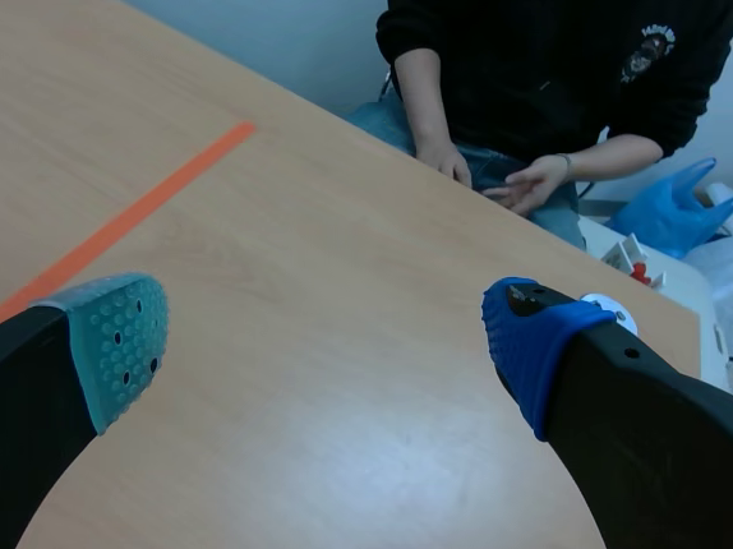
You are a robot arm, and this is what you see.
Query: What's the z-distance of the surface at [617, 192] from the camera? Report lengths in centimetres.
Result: Around 189.1 centimetres.
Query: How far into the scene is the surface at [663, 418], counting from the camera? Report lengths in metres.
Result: The surface at [663, 418] sits about 0.071 metres away.
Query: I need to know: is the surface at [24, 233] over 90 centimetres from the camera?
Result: Nope
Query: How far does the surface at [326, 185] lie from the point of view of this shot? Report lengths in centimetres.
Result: Looks like 56.8 centimetres.
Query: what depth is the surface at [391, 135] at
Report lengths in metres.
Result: 0.895 metres.
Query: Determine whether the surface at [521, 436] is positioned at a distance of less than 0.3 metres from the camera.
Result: Nope
